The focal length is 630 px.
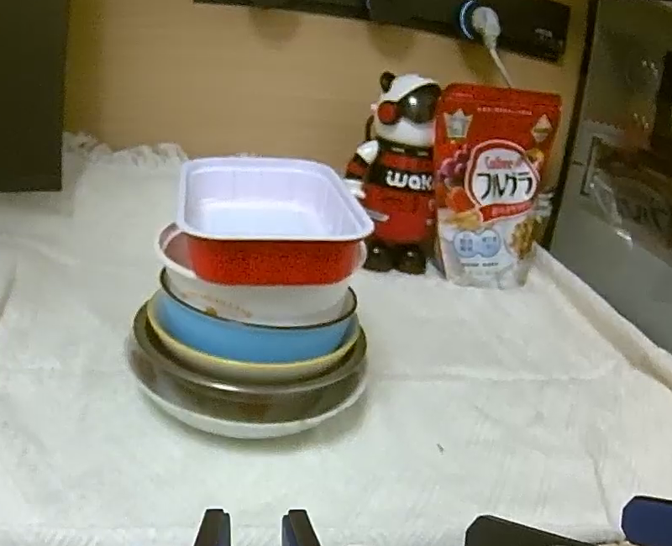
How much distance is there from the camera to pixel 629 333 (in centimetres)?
64.4

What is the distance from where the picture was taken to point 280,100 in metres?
0.799

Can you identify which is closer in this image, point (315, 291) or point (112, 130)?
point (315, 291)

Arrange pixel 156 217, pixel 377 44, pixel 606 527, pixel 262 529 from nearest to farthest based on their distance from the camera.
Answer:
1. pixel 262 529
2. pixel 606 527
3. pixel 156 217
4. pixel 377 44

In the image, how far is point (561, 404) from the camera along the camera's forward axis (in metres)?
0.550

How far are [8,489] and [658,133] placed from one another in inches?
28.66

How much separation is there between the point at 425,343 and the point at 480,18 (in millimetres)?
429

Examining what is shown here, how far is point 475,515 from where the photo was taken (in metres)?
0.402

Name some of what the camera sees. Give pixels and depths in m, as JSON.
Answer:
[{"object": "red cereal bag", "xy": [494, 189], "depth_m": 0.756}, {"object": "white plate", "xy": [249, 427], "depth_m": 0.399}, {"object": "blue bowl", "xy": [250, 336], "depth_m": 0.389}]

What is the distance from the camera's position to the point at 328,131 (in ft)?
2.709

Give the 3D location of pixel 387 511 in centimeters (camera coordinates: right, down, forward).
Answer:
(3.7, 15.5, 39.3)

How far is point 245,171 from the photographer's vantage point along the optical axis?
501mm

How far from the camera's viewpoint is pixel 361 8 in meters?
0.758

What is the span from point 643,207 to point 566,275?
0.147m

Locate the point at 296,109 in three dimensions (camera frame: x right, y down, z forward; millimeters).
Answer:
(-47, -215, 808)

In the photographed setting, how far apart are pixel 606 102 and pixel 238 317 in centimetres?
60.2

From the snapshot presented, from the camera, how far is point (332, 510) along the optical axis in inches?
15.19

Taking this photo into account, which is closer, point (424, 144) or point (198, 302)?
point (198, 302)
